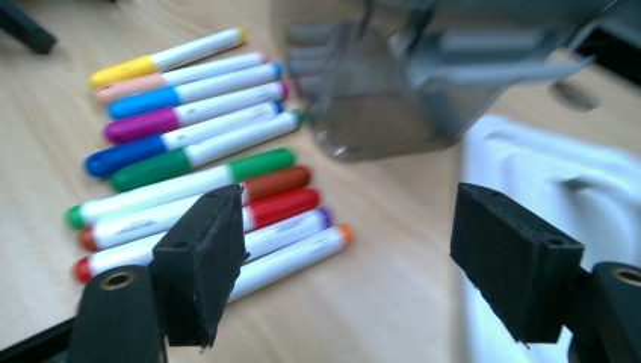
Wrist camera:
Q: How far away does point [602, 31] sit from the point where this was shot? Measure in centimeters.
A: Approx. 161 cm
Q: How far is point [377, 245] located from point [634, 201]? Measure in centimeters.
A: Approx. 22 cm
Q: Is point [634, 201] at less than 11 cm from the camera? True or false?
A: False
